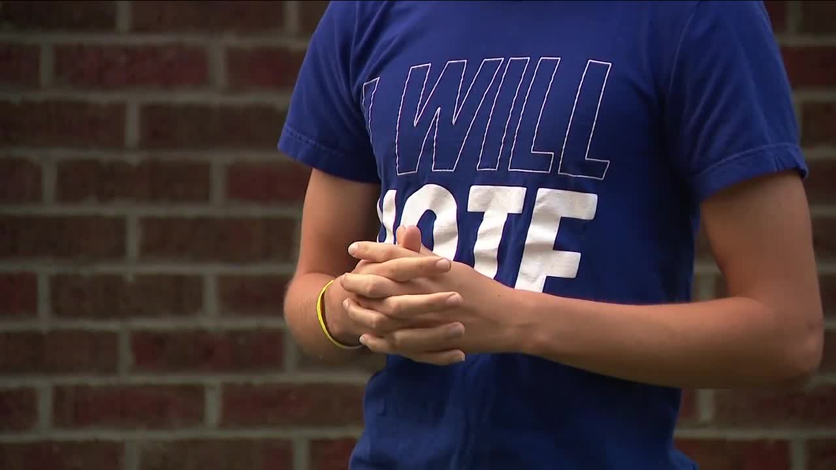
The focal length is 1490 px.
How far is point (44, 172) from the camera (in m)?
1.923
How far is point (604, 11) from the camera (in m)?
1.158
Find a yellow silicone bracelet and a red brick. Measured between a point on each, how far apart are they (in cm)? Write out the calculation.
Yellow silicone bracelet: pixel (322, 320), depth ≈ 131.9 cm
Red brick: pixel (218, 239), depth ≈ 193.6 cm
Gap in the image plane ≈ 18.8 cm
Depth gap = 193.6 − 131.9 = 61.7 cm
Total distance = √(gap in the image plane² + depth gap²) = √(18.8² + 61.7²) = 64.5 cm
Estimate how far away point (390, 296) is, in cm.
115.3
